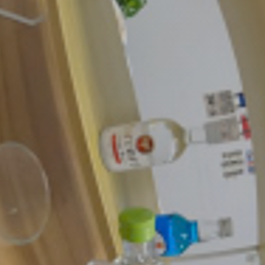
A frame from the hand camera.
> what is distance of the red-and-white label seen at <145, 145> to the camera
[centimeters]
18.9 centimeters.
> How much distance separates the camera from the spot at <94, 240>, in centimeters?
47.0 centimeters.
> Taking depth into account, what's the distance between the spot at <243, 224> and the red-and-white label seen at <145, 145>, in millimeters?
2151 millimeters.
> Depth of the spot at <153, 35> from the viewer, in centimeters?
192.1 centimeters.
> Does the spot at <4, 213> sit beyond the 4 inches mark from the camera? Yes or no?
Yes.
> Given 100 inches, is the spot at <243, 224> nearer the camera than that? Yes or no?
Yes.
